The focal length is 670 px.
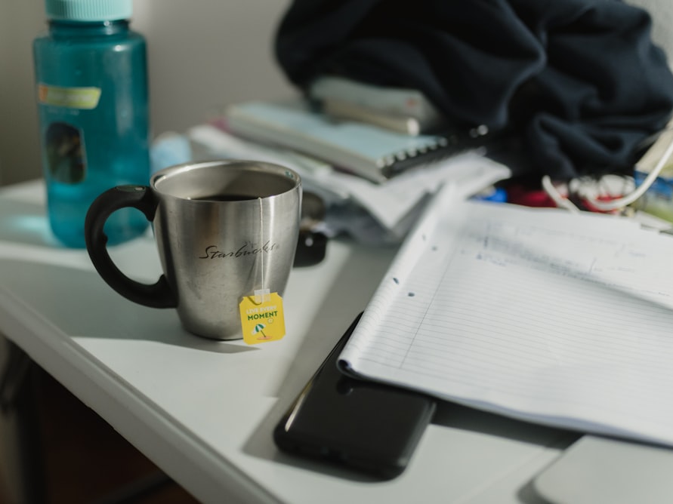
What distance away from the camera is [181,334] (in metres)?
0.44

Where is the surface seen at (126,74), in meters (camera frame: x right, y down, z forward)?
(-0.17, -0.15, 0.55)

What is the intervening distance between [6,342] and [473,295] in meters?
0.66

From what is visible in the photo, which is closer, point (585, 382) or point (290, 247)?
point (585, 382)

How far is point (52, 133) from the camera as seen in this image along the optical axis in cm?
56

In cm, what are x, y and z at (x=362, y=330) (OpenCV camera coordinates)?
(2, 5, 39)

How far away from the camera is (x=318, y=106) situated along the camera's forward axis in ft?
2.58

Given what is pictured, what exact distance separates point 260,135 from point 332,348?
14.0 inches

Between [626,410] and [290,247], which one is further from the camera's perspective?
[290,247]

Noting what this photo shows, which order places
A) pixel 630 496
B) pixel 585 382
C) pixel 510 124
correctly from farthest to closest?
pixel 510 124 → pixel 585 382 → pixel 630 496

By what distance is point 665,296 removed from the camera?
44 cm

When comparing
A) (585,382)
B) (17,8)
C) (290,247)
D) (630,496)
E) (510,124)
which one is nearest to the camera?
(630,496)

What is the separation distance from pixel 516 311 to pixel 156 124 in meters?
0.99

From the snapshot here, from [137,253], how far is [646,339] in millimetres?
393

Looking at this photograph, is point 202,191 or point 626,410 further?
point 202,191

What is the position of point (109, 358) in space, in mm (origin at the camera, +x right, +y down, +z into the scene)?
(-140, 66, 413)

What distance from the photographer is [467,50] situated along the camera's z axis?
2.17 ft

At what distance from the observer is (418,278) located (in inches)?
18.7

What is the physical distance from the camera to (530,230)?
1.76 ft

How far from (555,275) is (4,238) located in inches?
18.4

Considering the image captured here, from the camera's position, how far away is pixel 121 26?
545 millimetres

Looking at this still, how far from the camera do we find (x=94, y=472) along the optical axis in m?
1.04

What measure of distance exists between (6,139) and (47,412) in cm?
44
